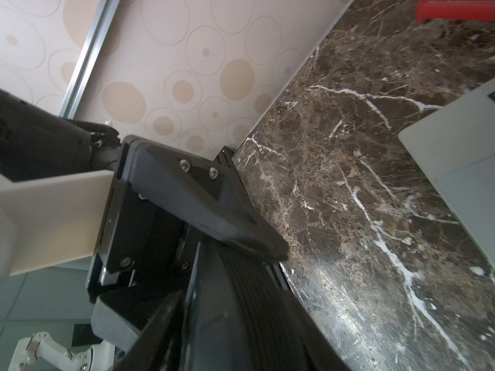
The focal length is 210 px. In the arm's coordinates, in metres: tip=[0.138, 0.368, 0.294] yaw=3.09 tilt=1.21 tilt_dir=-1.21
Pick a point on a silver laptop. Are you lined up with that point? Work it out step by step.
Silver laptop: at (468, 143)
Spot straight below the gripper: (396, 319)
Offset right in the image ≈ 0.139 m
Offset up in the image ≈ 0.171 m
Image right, in the arm's axes = (cos(yaw), sin(yaw)) = (cos(3.09), sin(3.09)) = (-0.999, 0.052)
Image up, in the arm's axes = (-sin(yaw), cos(yaw)) = (-0.052, -0.999)
Move = offset right × image right + offset up × image up = 0.139 × (-0.999, 0.052) + 0.171 × (-0.052, -0.999) = (-0.148, -0.164) m
Target = tip + move = (0.138, 0.368) + (-0.148, -0.164) = (-0.010, 0.204) m
Length of the move = √((-0.148)² + (-0.164)²) = 0.221 m
Lined up (within 0.02 m)? 0.221 ≥ 0.02, so no
